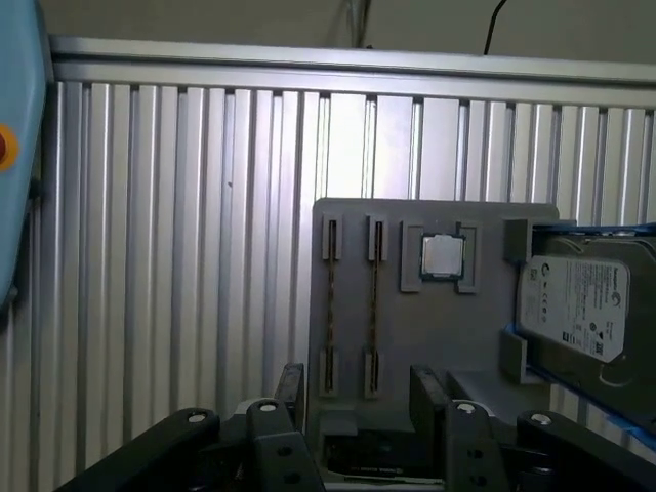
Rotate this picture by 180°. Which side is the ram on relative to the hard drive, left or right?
right
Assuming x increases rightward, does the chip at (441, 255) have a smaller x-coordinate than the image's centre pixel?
no
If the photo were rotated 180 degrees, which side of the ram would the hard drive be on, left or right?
left
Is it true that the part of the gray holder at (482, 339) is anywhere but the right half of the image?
no
